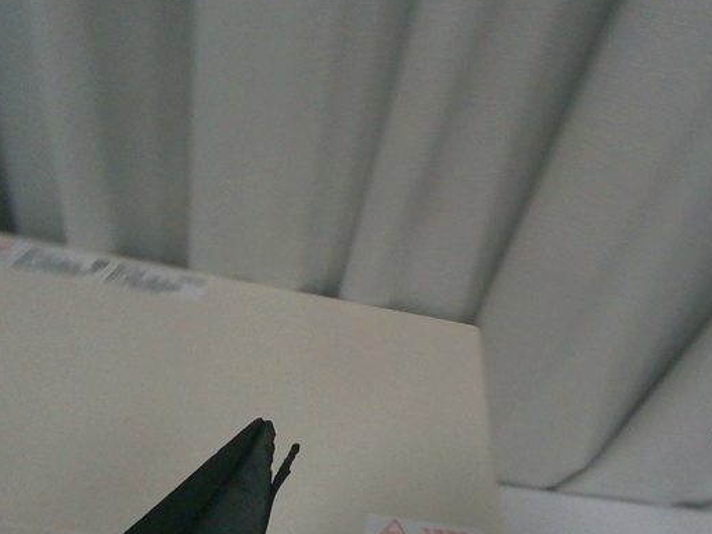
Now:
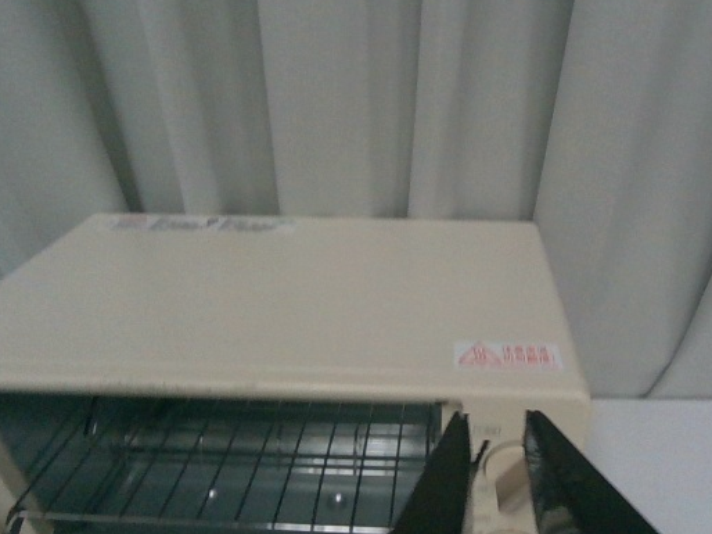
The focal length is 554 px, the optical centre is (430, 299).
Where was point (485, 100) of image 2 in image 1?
[449, 194]
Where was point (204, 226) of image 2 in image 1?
[87, 271]
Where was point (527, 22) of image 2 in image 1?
[513, 123]
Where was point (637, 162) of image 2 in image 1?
[599, 287]
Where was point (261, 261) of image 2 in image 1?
[150, 343]
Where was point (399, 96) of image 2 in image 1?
[351, 170]
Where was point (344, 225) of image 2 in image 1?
[262, 296]
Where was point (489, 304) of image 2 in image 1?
[414, 453]
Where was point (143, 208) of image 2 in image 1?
[14, 223]
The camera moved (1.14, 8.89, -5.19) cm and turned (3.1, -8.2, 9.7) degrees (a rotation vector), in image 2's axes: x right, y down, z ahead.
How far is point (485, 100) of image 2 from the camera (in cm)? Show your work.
In image 1: (449, 194)
Lens distortion: small
With the camera's turn undone = (449, 194) rotated by (-3.1, 8.2, -9.7) degrees = (513, 215)
Disparity in y = 215 − 100 = 115 px
Pixels from centre = 215 − 299 = -84 px
Depth = (focal length × move down − pixels from centre × move ahead) ÷ disparity = (554 × 8.89 − (-84) × (-5.19)) ÷ 115 = (4925.06 − 435.96) ÷ 115 = 4489.1 ÷ 115 = 39.0 cm
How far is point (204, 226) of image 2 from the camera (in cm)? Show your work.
In image 1: (87, 271)
Lens distortion: small
With the camera's turn undone = (87, 271) rotated by (-3.1, 8.2, -9.7) degrees = (190, 349)
Disparity in y = 349 − 226 = 123 px
Pixels from centre = 349 − 299 = 50 px
Depth = (focal length × move down − pixels from centre × move ahead) ÷ disparity = (554 × 8.89 − 50 × (-5.19)) ÷ 123 = (4925.06 − (-259.5)) ÷ 123 = 5184.56 ÷ 123 = 42.2 cm
